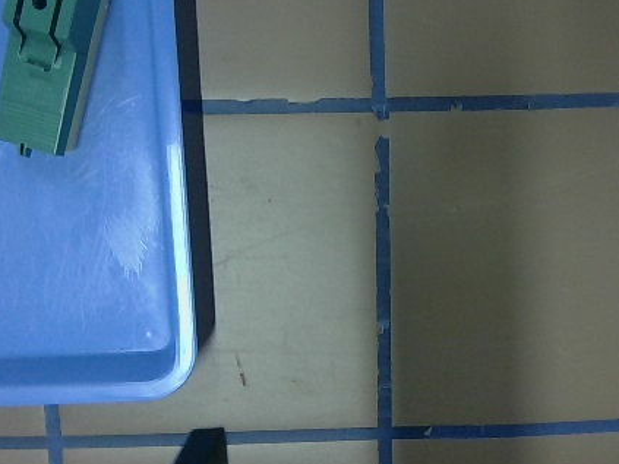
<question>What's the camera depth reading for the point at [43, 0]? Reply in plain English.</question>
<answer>The camera is separated from the point at [43, 0] by 42.0 centimetres.</answer>
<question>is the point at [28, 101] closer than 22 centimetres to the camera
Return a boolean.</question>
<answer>false</answer>
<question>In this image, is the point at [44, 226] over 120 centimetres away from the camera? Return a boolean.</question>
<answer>false</answer>
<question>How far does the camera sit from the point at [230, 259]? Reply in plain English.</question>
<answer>The distance between the lens and the point at [230, 259] is 48.6 centimetres.</answer>
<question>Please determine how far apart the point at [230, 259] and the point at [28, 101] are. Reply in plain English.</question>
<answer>Going straight from the point at [230, 259] to the point at [28, 101] covers 16.4 centimetres.</answer>
